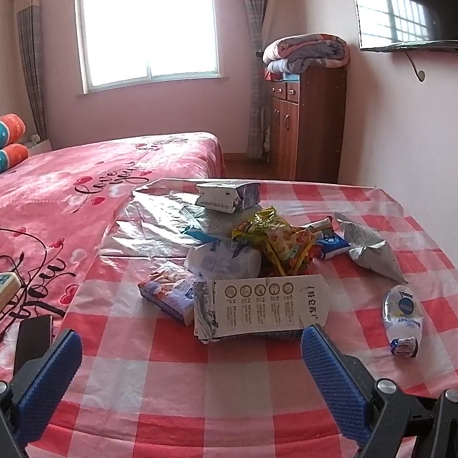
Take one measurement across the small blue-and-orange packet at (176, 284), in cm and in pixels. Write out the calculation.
Real size ≈ 5.5 cm
Opposite edges: (161, 309), (186, 269)
Size in pixels = sqrt((186 - 161)^2 + (309 - 269)^2) = 47 px
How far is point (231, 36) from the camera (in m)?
1.95
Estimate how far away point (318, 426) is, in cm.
17.7
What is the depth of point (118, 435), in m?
0.19
